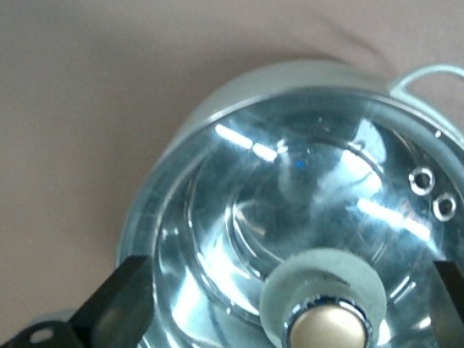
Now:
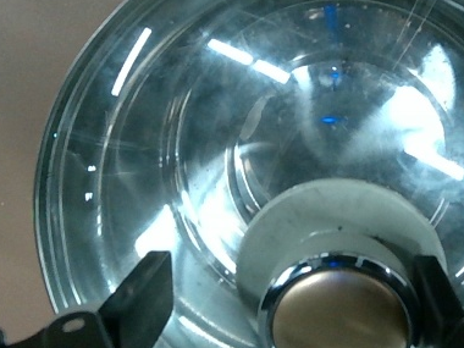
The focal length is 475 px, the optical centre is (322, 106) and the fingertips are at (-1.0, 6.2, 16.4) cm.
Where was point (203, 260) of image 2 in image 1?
[212, 294]
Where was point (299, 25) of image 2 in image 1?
[287, 125]
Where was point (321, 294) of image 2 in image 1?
[317, 320]
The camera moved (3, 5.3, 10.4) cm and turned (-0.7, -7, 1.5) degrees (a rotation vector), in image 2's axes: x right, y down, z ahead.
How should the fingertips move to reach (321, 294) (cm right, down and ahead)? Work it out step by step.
Same point in image 1: (317, 320)
Lens distortion: small
With the camera's turn undone = (317, 320) rotated by (0.7, 7, -1.5) degrees = (381, 314)
Shift in x = 381 - 321 = 60 px
Pixels from centre = 381 - 322 = 59 px
Depth = (focal length * move right - pixels from centre * move ahead) / shift = (475 * 3 - 59 * 10.4) / 60 = (1425 - 613.6) / 60 = 811.4 / 60 = 13.5 cm
Right of the camera = (x - centre x) * depth / focal length = (321 - 322) * 13.5 / 475 = 0.0 cm
Down from the camera = (y - centre y) * depth / focal length = (294 - 106) * 13.5 / 475 = 5.3 cm
From the fingertips = (right, down, depth) - fingertips = (0.0, 5.3, 13.5) - (-1.0, 6.2, 16.4) = (1.0, -0.9, -2.9) cm
If I closed now, would that point be between the fingertips? maybe
